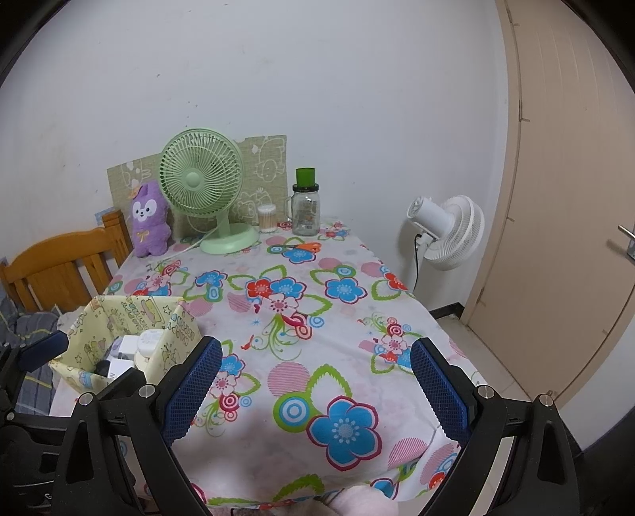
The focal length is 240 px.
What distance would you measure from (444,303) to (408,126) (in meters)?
1.01

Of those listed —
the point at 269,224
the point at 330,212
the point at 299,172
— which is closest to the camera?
the point at 299,172

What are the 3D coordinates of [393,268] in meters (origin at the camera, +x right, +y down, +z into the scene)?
(0.336, -0.015, 1.027)

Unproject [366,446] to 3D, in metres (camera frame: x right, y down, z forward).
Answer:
(0.057, 0.196, 0.219)

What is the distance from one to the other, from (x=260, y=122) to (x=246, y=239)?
1.156ft

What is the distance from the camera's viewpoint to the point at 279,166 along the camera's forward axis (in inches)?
27.38

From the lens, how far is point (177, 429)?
0.06 metres

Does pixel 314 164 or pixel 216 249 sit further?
pixel 314 164

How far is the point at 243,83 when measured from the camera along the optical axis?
0.52m

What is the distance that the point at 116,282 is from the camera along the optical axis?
48.6 cm

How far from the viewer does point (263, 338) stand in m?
0.36

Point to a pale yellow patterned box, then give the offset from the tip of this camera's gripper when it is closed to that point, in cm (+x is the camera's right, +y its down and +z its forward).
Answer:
(171, 341), offset (-17.1, 4.6, 11.4)

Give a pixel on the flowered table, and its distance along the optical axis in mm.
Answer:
(318,337), 368 mm

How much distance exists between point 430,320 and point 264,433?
322 millimetres

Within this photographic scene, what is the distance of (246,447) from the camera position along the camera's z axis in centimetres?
21.6

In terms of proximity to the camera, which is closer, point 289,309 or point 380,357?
point 380,357

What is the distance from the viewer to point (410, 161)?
2.584ft

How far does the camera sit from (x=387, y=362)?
320mm

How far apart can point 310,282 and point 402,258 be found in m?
0.65
